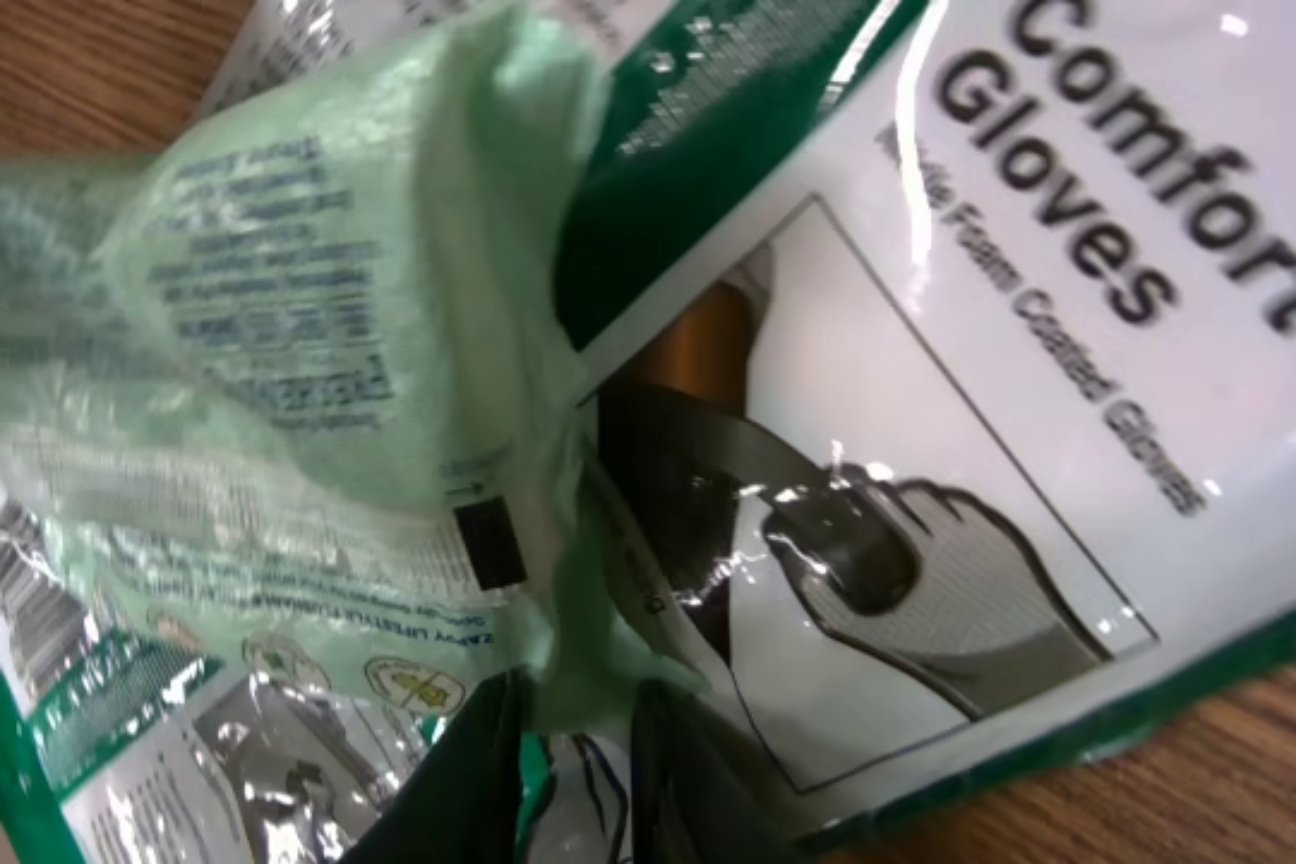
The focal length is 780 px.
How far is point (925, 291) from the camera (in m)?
0.077
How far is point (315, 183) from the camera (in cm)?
6.8
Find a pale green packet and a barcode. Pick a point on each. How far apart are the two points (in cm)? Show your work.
Pale green packet: pixel (258, 370), depth ≈ 7.6 cm
Barcode: pixel (54, 632), depth ≈ 16.3 cm
Offset in the image plane ≈ 9.3 cm
Depth offset = 16.3 - 7.6 = 8.7 cm
Straight-line distance = sqrt(offset in the image plane^2 + depth offset^2) = sqrt(9.3^2 + 8.7^2) = 12.7 cm
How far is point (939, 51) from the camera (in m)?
0.075
